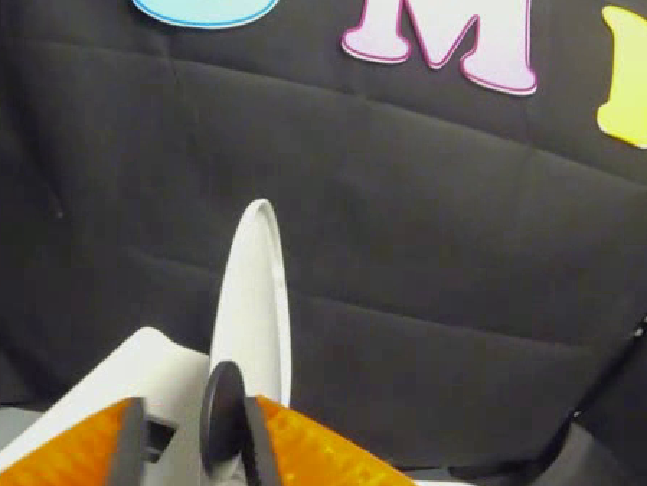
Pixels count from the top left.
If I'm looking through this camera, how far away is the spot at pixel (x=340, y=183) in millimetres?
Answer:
The depth is 840 millimetres.
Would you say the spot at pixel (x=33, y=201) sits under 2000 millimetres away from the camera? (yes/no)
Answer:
yes
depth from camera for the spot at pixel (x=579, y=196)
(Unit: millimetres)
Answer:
857 millimetres from the camera.
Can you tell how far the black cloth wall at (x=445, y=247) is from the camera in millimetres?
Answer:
Around 884 millimetres.
